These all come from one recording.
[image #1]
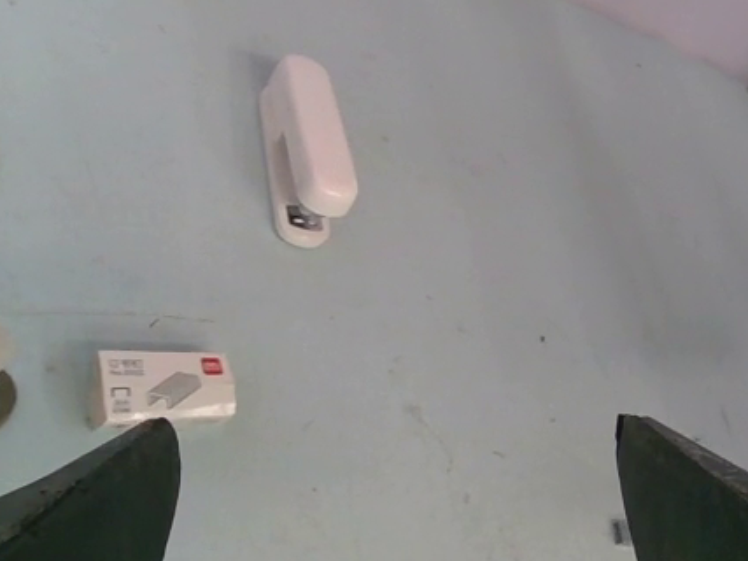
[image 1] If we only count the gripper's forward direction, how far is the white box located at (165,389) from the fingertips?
9.7 centimetres.
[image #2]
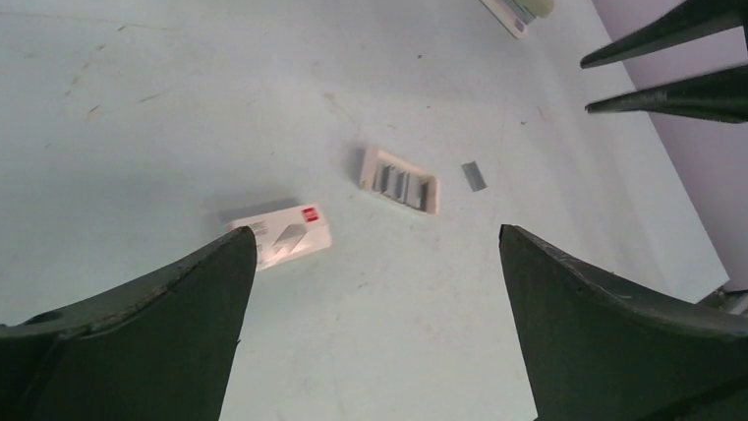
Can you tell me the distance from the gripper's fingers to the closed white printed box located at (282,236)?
10.1 centimetres.
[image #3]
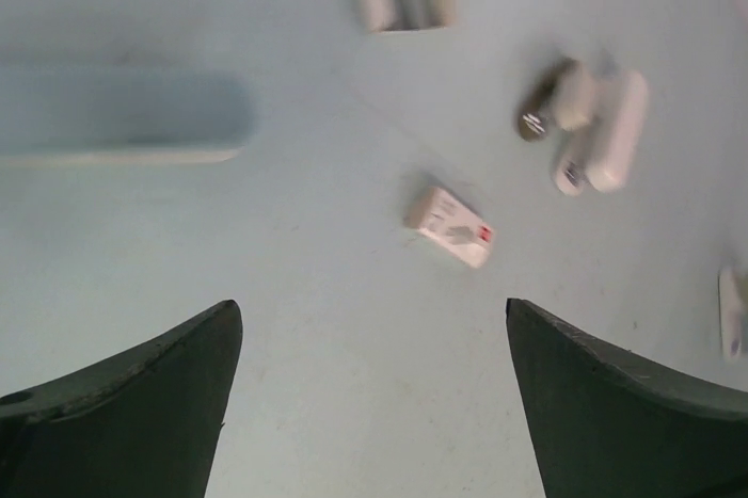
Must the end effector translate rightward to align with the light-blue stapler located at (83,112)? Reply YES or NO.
NO.
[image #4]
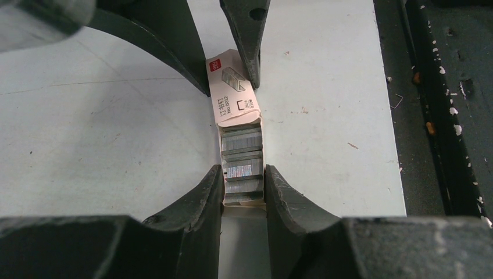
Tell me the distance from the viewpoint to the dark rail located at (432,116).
17.3 centimetres.
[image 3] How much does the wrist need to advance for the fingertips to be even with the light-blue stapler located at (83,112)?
8.9 centimetres.
